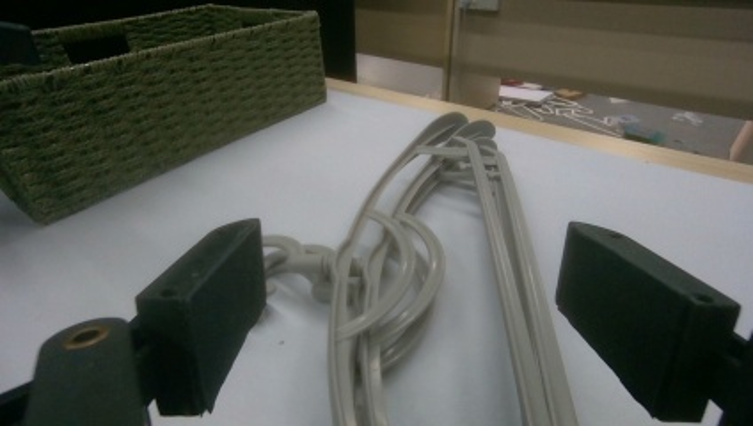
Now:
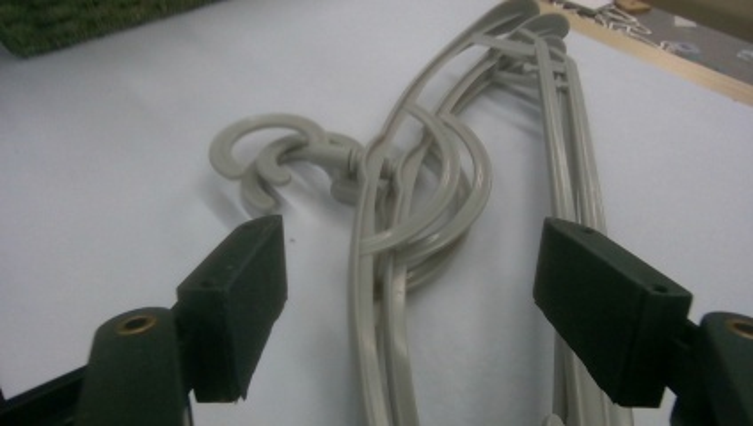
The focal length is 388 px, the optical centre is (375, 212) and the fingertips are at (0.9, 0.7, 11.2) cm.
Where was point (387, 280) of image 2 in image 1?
[363, 361]
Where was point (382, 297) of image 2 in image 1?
[361, 379]
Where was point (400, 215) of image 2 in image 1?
[370, 301]
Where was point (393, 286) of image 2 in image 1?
[369, 365]
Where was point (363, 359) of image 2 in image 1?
out of view
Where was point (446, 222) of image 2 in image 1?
[413, 300]
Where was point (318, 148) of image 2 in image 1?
[297, 258]
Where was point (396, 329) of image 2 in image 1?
[376, 404]
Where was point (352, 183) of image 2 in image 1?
[328, 284]
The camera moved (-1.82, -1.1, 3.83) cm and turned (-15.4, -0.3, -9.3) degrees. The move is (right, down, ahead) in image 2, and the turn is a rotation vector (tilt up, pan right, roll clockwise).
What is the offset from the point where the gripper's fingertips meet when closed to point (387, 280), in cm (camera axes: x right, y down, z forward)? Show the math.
Match in image 1: (363, 361)
Lens distortion: small
Without the rotation = (363, 361) rotated by (15.4, 0.3, 9.3) degrees = (351, 247)
Shift in x = 351 - 387 = -36 px
Pixels from centre = 351 - 375 = -24 px
Depth = (focal length * move right - pixels from centre * move ahead) / shift = (388 * (-1.82) - (-24) * 3.83) / (-36) = (-706.16 - (-91.92)) / (-36) = -614.24 / (-36) = 17.1 cm
Right of the camera = (x - centre x) * depth / focal length = (387 - 375) * 17.1 / 388 = 0.5 cm
Down from the camera = (y - centre y) * depth / focal length = (280 - 212) * 17.1 / 388 = 3.0 cm
From the fingertips = (right, down, depth) - fingertips = (0.5, 3.0, 17.1) - (0.9, 0.7, 11.2) = (-0.4, 2.3, 5.9) cm
Between the fingers? no
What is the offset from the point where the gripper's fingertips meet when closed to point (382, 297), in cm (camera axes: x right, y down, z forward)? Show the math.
Match in image 1: (361, 379)
Lens distortion: small
Without the rotation = (361, 379) rotated by (15.4, 0.3, 9.3) degrees = (347, 262)
Shift in x = 347 - 382 = -35 px
Pixels from centre = 347 - 375 = -28 px
Depth = (focal length * move right - pixels from centre * move ahead) / shift = (388 * (-1.82) - (-28) * 3.83) / (-35) = (-706.16 - (-107.24)) / (-35) = -598.92 / (-35) = 17.1 cm
Right of the camera = (x - centre x) * depth / focal length = (382 - 375) * 17.1 / 388 = 0.3 cm
Down from the camera = (y - centre y) * depth / focal length = (297 - 212) * 17.1 / 388 = 3.7 cm
From the fingertips = (right, down, depth) - fingertips = (0.3, 3.7, 17.1) - (0.9, 0.7, 11.2) = (-0.6, 3.0, 5.9) cm
Between the fingers? no
